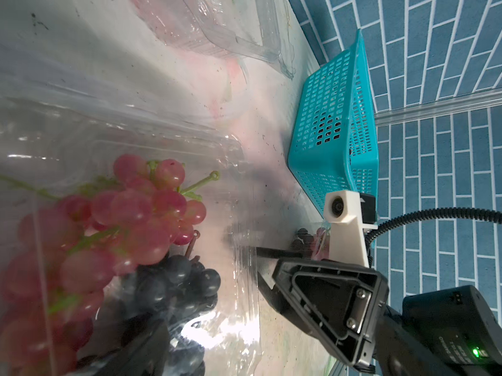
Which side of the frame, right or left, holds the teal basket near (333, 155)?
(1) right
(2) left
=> 1
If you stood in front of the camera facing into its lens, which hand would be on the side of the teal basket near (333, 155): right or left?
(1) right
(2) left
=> 2
